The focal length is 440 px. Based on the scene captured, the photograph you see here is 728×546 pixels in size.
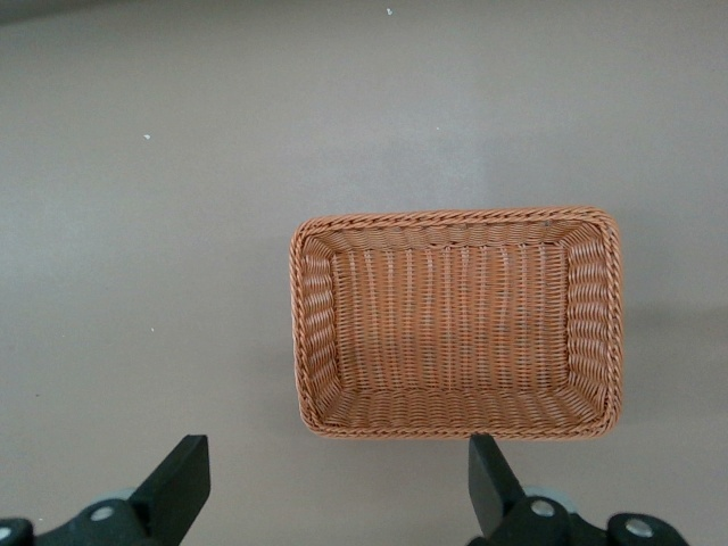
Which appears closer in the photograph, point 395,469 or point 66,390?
point 395,469

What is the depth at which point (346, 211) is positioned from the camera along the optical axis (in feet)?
1.72

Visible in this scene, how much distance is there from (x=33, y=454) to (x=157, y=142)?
0.45 metres

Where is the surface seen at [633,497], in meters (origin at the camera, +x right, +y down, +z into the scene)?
(0.311, 0.257, 0.512)

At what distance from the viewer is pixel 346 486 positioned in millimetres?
548

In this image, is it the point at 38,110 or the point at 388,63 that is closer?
the point at 388,63

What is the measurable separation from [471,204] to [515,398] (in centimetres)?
22.9

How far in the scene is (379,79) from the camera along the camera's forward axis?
0.51 meters

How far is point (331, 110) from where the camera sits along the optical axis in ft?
1.70

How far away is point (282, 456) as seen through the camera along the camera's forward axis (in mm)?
554

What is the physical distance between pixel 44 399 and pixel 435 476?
522 millimetres

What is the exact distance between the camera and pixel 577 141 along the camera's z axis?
493mm

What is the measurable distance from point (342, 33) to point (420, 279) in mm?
301

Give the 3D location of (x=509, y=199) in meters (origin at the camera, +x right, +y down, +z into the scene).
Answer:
(0.162, -0.090, 0.505)

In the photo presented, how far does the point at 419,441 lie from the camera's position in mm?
534

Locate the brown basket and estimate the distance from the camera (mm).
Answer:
(455, 319), 516 mm

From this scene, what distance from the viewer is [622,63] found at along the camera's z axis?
0.48 m
